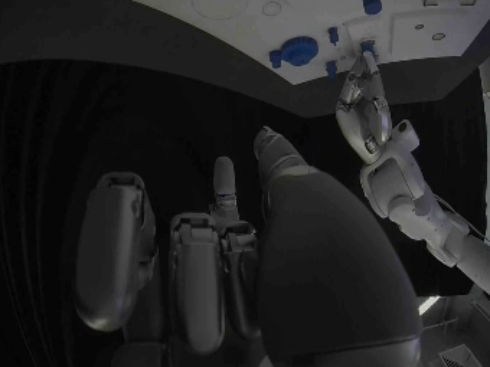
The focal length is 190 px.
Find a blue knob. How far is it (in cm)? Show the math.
Location: (300, 51)
Edges: (288, 61), (311, 37)
Size in the image = sqrt((311 - 288)**2 + (61 - 37)**2) = 33 px
True size ~ 4.8 cm
Distance = focal length * true size / size in the image = 190 * 4.8 / 33 = 27.6 cm
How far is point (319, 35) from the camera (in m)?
0.25
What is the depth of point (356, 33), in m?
0.23
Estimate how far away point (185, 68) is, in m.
0.30
